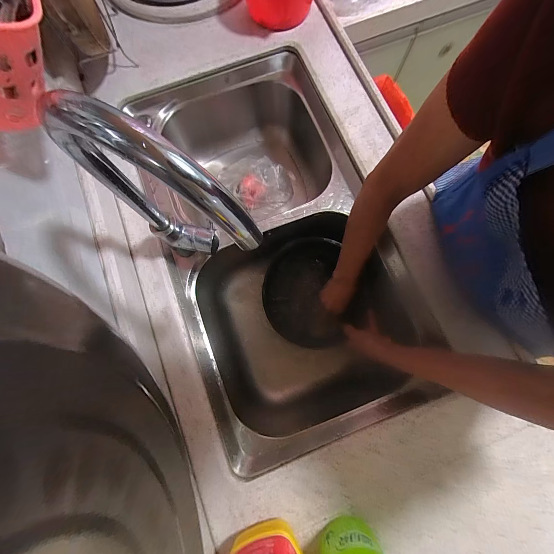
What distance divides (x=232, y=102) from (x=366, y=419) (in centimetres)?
73.0

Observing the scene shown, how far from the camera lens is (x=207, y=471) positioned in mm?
386

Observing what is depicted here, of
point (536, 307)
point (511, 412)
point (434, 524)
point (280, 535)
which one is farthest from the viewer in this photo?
point (434, 524)

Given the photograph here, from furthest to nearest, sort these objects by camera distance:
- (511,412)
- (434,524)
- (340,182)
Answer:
(340,182) > (434,524) > (511,412)

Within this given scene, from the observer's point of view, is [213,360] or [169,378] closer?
[169,378]

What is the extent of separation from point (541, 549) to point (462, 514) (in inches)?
4.50

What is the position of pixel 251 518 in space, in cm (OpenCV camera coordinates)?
(-3.7, 35.4, 37.1)

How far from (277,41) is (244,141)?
229 mm

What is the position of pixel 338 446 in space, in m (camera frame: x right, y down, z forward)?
(0.095, 0.261, 0.389)

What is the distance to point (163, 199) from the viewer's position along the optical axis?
0.52m

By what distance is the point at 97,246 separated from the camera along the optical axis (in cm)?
39.5

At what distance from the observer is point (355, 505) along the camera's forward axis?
37.1cm

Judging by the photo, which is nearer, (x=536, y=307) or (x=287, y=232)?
(x=536, y=307)

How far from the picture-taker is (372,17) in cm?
61.4

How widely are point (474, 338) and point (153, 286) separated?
0.54 m

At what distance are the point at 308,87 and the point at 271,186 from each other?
8.80 inches

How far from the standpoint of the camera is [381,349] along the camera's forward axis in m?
0.43

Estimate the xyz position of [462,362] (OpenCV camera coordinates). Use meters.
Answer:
(0.257, 0.119, 0.352)

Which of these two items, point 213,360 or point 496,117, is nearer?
point 496,117

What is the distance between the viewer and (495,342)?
382 millimetres

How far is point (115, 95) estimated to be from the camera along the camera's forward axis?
1.770 ft

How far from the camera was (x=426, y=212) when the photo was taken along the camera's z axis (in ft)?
1.52

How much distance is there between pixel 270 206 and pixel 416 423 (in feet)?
1.85
